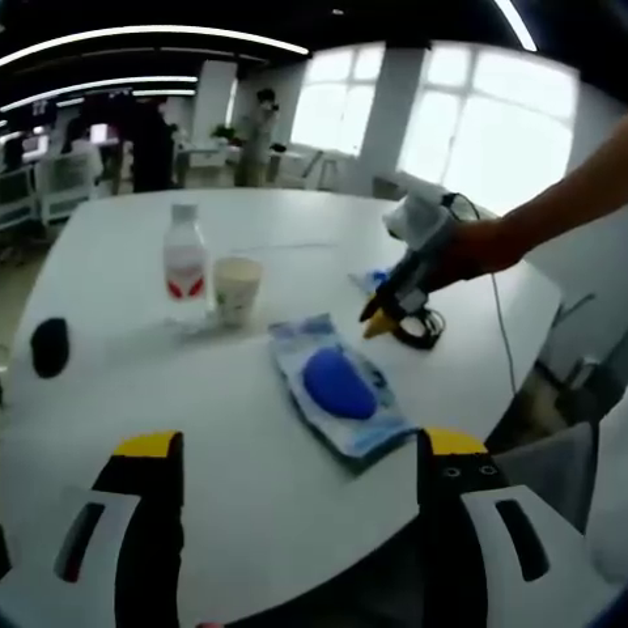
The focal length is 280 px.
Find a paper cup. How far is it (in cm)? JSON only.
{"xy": [237, 275], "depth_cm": 34.9}
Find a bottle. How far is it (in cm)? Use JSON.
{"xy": [185, 254], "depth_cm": 28.9}
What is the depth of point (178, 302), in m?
0.321
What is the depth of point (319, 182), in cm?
317.3
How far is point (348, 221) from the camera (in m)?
0.937
